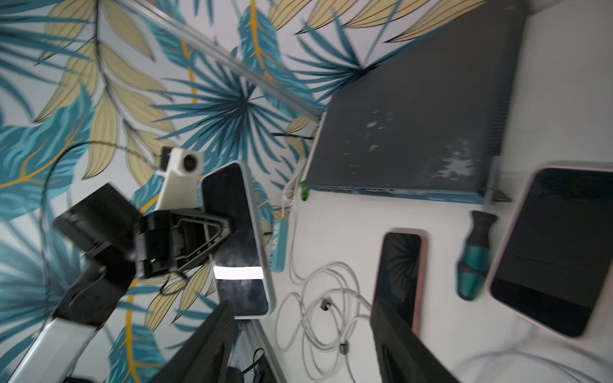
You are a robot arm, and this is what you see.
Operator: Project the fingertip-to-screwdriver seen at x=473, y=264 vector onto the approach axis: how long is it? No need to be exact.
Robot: 12 cm
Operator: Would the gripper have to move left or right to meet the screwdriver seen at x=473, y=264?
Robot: right
